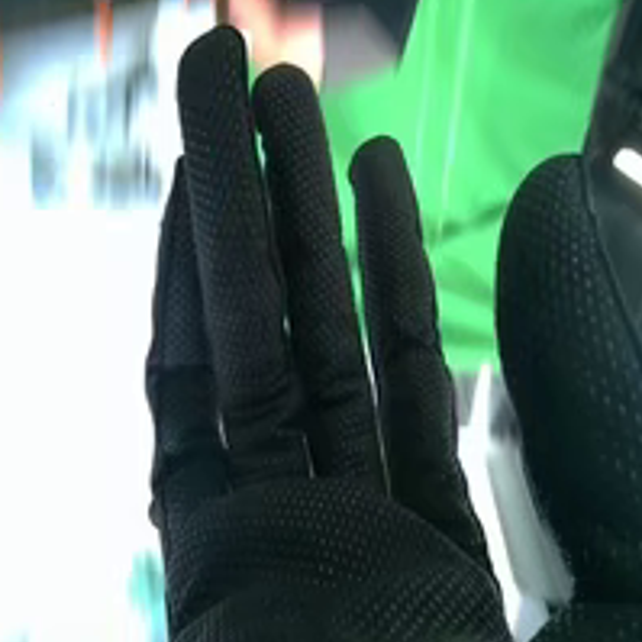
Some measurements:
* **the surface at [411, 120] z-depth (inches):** 54.0
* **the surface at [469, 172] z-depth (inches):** 55.8
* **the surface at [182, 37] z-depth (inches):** 12.6
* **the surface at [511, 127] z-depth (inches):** 53.0
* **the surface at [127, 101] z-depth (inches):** 10.5
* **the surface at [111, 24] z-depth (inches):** 9.3
